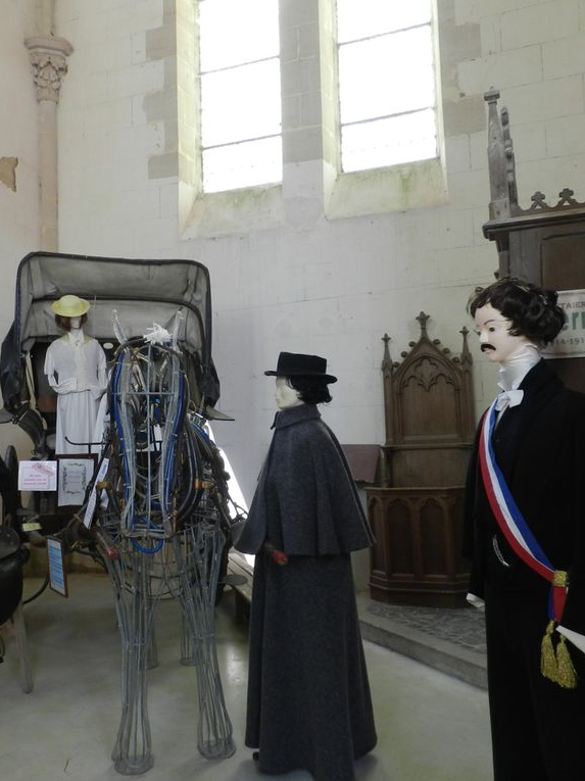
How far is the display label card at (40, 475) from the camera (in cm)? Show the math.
Edge pixels: (18, 475), (57, 475)
True size ≈ 21.4 cm
Size in pixels = 57 - 18 = 39 px
Focal length ≈ 720 px
Depth = focal length * true size / size in pixels = 720 * 21.4 / 39 = 395.1 cm
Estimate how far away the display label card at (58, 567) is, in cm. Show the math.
Edge pixels: (52, 537), (59, 594)
True size ≈ 25.2 cm
Size in pixels = sqrt((59 - 52)^2 + (594 - 537)^2) = 57 px
Depth = focal length * true size / size in pixels = 720 * 25.2 / 57 = 318.3 cm
